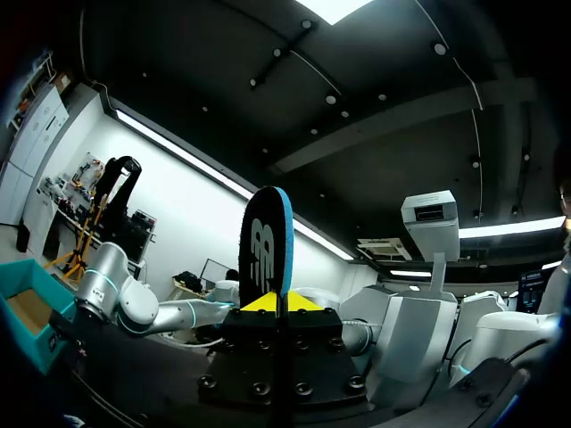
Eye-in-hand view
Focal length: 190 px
The insole seen at (268,242) and the spot at pixel (204,246): which of them is farther from the lens? The spot at pixel (204,246)
How far does the spot at pixel (408,354) lie from the point of view of this shot (centimeters)? Roughly 29 centimeters
From the camera's point of view, how much farther is the spot at pixel (314,255) than the spot at pixel (241,103) (centimeters)? Roughly 198 centimeters
How far is the insole seen at (268,242) from the spot at pixel (314,255) (centimeters)? Roughly 437 centimeters
